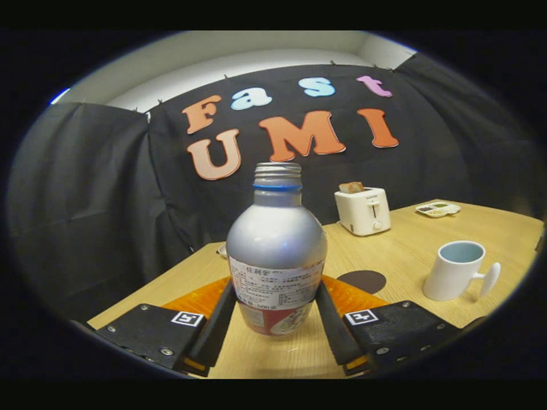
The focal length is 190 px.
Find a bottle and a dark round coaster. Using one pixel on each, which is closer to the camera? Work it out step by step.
Bottle: pixel (276, 257), depth ≈ 9.5 cm
Dark round coaster: pixel (362, 281), depth ≈ 31.4 cm
Compare the depths: 9.5 < 31.4
Closer: bottle
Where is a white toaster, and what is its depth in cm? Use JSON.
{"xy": [362, 210], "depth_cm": 51.9}
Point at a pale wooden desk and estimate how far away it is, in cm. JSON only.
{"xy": [413, 245], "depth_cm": 36.5}
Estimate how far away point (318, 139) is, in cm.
79.9
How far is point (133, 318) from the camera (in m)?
0.06
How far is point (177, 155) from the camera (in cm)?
94.8
